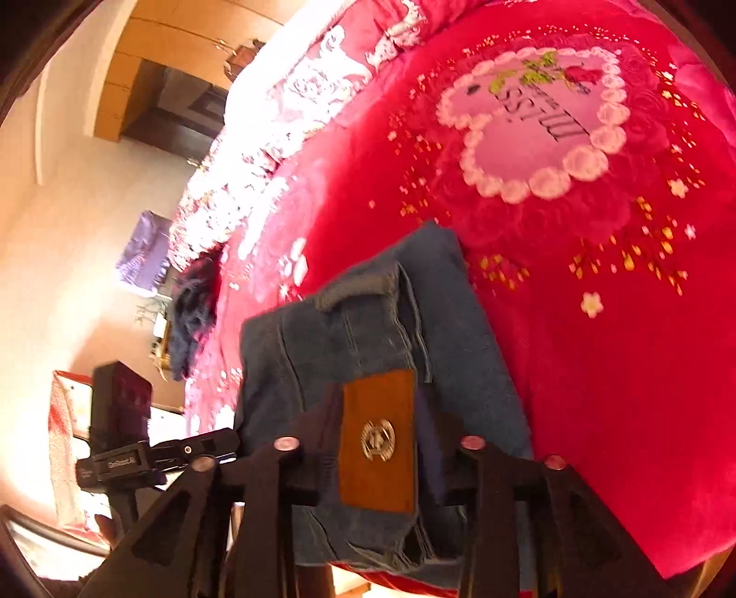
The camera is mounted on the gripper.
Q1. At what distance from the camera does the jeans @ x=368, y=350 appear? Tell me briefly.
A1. I'd estimate 17.4 centimetres.

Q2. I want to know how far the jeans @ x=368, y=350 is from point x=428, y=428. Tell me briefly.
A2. It's about 8.8 centimetres.

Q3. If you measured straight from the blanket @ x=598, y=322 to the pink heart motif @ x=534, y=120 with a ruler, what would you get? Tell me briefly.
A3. 16.6 centimetres or so.

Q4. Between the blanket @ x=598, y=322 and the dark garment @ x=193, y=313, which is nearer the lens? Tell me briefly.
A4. That's the blanket.

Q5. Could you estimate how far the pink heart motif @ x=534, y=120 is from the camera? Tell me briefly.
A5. It's about 15.7 centimetres away.

